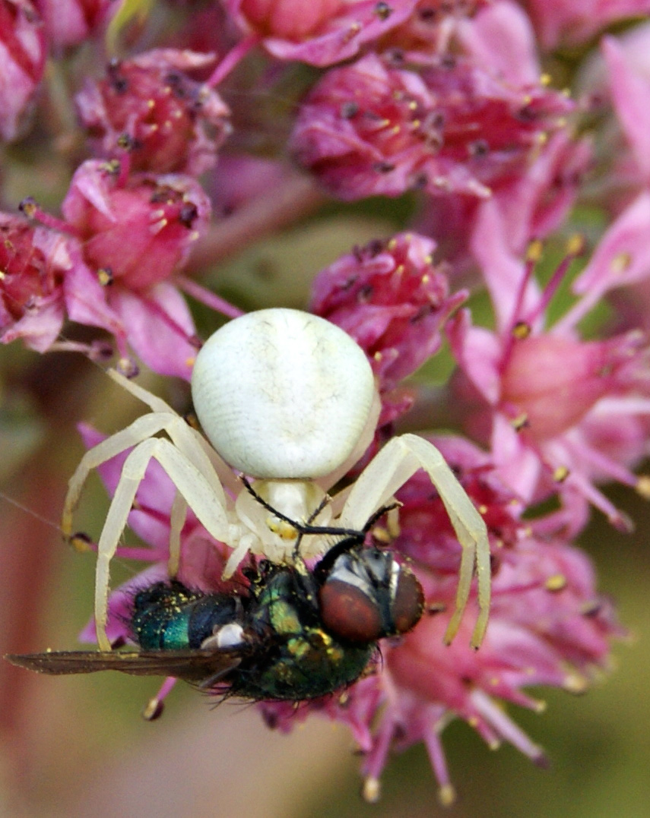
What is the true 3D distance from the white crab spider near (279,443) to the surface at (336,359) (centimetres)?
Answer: 0.3 centimetres
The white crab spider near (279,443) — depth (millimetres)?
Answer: 51 millimetres
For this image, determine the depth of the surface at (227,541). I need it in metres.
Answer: 0.052 metres
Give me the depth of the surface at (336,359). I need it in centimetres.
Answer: 5.1 centimetres
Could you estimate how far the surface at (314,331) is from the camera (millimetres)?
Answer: 51 millimetres
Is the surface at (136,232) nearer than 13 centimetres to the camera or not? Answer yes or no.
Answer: yes
